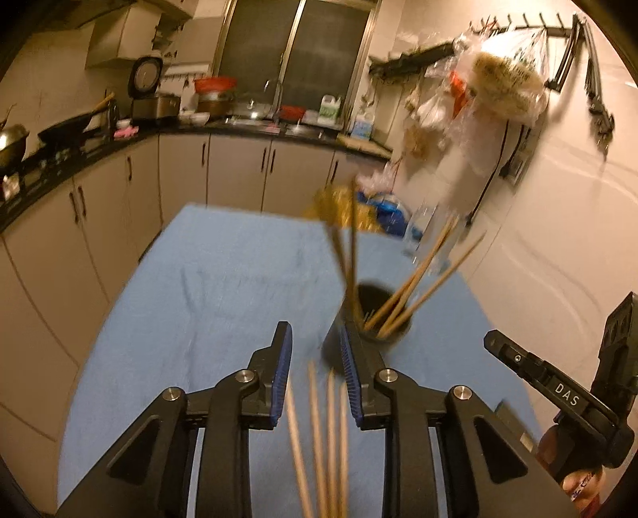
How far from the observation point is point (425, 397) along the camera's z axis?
0.066 m

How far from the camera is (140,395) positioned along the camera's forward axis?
190mm

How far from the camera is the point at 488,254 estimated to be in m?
0.609

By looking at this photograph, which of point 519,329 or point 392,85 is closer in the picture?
point 519,329

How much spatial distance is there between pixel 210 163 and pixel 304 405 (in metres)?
1.429

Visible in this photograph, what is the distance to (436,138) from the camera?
848mm

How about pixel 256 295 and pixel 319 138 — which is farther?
pixel 319 138

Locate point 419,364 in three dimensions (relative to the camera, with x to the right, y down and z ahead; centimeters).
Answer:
(15.3, 14.8, 32.4)

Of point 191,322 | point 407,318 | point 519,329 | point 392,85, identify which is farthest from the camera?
point 392,85

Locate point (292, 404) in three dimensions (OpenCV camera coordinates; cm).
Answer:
(-2.8, 15.3, 24.0)

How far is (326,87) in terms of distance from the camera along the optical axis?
155.8cm

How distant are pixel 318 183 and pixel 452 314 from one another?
1.185 m

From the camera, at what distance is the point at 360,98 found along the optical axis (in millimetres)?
1495

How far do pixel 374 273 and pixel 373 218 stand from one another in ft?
1.664

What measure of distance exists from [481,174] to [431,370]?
602 mm

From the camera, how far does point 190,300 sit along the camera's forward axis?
0.319 m

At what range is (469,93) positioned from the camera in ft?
1.726
